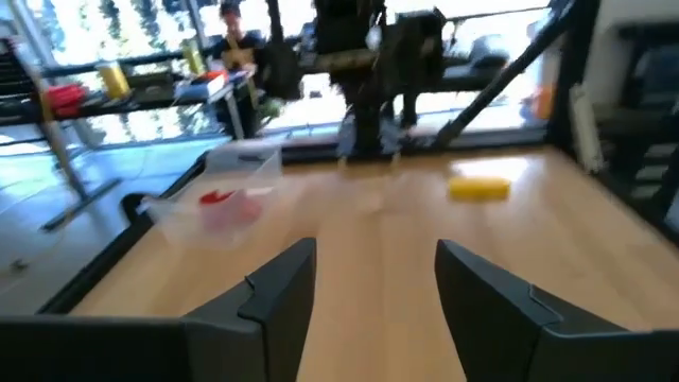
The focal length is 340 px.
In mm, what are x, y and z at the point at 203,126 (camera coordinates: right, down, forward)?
(-1402, -667, 3437)

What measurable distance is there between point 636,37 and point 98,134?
499.8cm

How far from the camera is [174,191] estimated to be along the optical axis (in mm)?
612

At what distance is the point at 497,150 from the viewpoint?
0.68m

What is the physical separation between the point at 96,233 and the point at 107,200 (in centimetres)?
56.2

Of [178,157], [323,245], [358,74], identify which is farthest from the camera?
[178,157]

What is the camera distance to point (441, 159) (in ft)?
2.21

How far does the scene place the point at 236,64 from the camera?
2.61m

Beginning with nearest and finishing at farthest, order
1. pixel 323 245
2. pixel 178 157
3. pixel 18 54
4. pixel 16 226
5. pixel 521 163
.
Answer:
1. pixel 323 245
2. pixel 521 163
3. pixel 18 54
4. pixel 16 226
5. pixel 178 157

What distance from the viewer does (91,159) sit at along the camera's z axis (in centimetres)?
359.4

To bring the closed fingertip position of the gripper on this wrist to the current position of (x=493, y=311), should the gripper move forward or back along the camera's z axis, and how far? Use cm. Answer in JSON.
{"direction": "back", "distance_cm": 4.0}

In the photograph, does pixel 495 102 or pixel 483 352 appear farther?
pixel 495 102

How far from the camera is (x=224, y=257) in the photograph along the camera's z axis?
1.579 feet

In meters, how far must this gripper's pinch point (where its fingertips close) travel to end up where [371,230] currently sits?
0.39

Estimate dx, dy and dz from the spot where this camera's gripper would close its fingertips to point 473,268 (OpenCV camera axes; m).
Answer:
(0.021, -0.001, -0.029)

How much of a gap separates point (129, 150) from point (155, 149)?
31.7cm

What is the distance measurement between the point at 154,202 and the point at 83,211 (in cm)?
281.7

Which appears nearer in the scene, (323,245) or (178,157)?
(323,245)

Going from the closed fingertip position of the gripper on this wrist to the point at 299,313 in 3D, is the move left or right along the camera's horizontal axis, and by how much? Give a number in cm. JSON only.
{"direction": "left", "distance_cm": 2.0}

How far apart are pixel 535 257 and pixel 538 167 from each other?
0.836ft

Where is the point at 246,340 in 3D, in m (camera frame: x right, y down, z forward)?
(-0.014, 0.022, 0.051)

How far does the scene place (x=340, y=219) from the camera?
1.746 ft

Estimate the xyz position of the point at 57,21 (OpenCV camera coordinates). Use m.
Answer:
(-2.552, -1.536, 3.039)

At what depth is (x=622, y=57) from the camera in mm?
2838

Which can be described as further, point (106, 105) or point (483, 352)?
point (106, 105)

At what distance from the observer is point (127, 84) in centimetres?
208.2

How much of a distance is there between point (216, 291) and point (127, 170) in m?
3.41
